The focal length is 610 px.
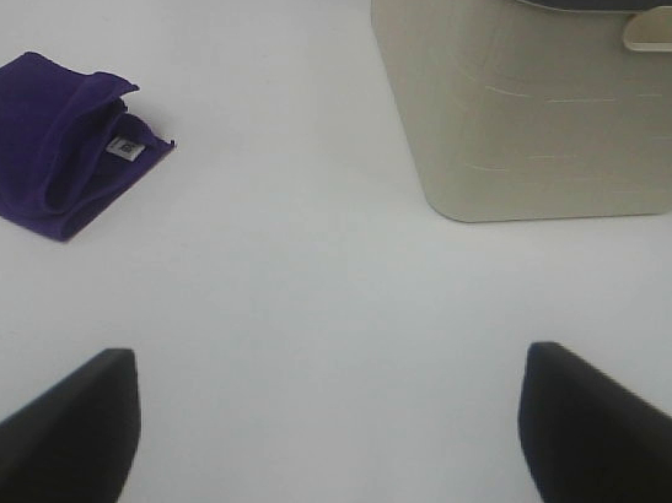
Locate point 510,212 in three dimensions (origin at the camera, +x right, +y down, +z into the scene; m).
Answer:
(0.132, -0.029, 0.466)

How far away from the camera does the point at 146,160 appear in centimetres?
48.1

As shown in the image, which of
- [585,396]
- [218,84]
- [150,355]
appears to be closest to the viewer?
[585,396]

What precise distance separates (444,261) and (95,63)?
362 millimetres

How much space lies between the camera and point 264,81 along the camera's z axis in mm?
561

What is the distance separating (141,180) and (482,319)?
0.901 ft

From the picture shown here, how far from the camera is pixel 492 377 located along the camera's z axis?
39.9 cm

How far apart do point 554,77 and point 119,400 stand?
12.57 inches

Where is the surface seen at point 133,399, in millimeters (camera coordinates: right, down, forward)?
(-38, 28, 117)

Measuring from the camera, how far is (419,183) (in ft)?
1.63

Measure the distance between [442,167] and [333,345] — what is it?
0.493 ft

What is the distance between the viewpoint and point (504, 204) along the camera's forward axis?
0.46 metres

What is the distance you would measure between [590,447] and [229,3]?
2.056 ft

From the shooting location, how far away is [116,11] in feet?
1.99

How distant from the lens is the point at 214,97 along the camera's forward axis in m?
0.54

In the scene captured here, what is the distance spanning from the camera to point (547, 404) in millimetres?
110

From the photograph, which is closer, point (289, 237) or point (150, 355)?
point (150, 355)

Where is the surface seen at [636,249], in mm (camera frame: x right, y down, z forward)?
(229, -2, 476)

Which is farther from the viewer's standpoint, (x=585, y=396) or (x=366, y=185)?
(x=366, y=185)

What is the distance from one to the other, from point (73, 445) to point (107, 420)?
11 mm

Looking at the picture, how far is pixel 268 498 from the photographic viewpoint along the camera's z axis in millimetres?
343

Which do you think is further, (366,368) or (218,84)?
(218,84)

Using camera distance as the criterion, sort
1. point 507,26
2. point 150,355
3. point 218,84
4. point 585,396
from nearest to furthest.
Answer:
point 585,396, point 507,26, point 150,355, point 218,84
